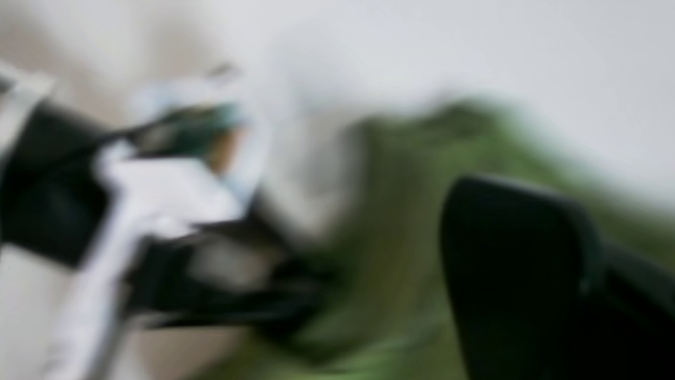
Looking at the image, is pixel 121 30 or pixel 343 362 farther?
pixel 121 30

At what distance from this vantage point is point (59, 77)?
0.38m

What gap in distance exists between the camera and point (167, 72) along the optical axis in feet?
1.17

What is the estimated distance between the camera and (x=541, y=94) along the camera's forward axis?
29.2 cm

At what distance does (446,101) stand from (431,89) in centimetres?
1.0

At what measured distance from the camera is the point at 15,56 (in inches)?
15.70

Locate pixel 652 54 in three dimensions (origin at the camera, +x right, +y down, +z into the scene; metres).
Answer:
(0.131, -0.056, 0.287)

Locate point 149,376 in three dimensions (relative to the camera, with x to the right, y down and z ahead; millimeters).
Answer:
(-97, 97, 281)

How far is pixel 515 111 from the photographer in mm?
292

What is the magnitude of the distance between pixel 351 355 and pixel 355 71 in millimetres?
151

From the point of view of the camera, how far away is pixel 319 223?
0.29 metres

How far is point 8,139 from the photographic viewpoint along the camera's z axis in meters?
0.19

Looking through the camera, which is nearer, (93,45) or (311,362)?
(311,362)

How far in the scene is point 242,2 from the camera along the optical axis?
0.36m

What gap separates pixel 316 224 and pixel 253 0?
153 mm

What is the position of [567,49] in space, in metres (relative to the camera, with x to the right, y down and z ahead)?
(0.101, -0.062, 0.297)

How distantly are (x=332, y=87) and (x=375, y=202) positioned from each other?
7.4 centimetres

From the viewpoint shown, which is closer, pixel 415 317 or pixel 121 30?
pixel 415 317

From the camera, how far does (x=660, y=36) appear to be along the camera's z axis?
0.949ft

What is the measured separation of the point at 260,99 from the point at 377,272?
0.12m

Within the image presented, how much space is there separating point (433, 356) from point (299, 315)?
0.194 feet
